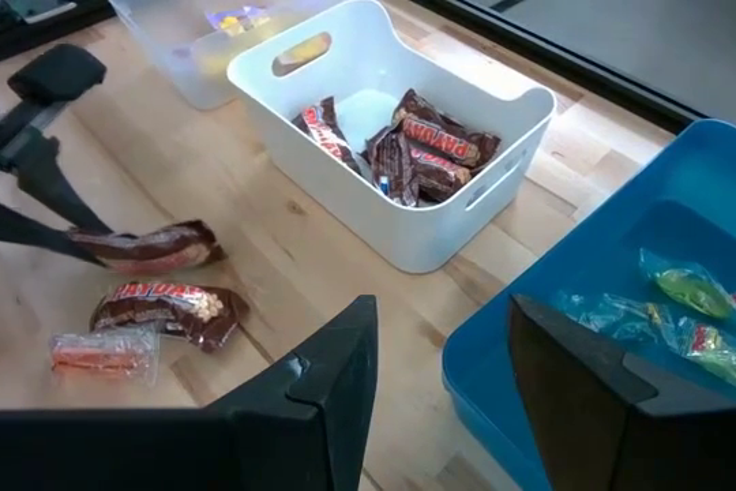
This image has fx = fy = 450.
> Quick one: down or up in the image to get the gripper clear of the white bin at (370, 67)?
down
> Please state whether the blue bin at (728, 206) is down or up from the white bin at (370, 67) in the image frame.
down
> Image-frame direction for moving the blue bin at (728, 206) into line with the gripper: left or right?
left
> For the blue bin at (728, 206) to end up at the white bin at (370, 67), does it shift right or left?
left
